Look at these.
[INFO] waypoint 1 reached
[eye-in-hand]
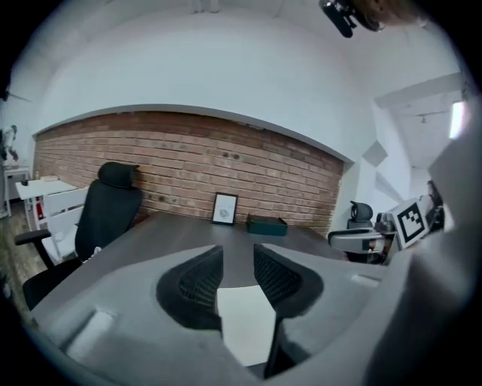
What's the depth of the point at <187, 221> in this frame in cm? About 64.2cm.
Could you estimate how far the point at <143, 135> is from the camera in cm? About 59.8cm.
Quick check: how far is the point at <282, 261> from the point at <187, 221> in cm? About 67.9cm.
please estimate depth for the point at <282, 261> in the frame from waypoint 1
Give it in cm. About 7.4cm.
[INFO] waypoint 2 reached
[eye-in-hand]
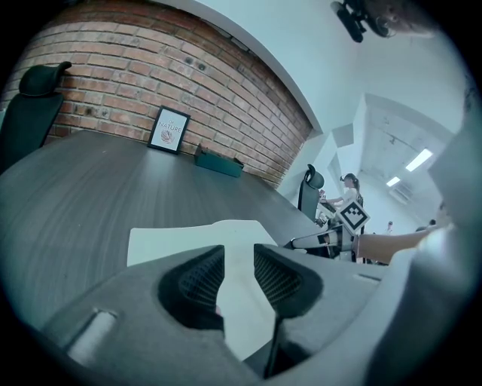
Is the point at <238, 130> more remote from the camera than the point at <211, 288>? Yes.
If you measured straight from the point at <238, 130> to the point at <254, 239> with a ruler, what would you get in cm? About 62.9cm.
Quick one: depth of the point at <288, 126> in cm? About 80.8cm.
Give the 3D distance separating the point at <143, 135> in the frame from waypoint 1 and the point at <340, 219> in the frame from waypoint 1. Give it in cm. About 178.6cm.
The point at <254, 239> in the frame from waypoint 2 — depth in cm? About 24.4cm.
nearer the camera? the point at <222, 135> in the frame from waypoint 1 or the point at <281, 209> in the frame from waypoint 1 The point at <222, 135> in the frame from waypoint 1.
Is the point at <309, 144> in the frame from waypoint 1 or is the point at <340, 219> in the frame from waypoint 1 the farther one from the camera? The point at <340, 219> in the frame from waypoint 1.
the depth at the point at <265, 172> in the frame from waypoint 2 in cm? About 97.4cm.
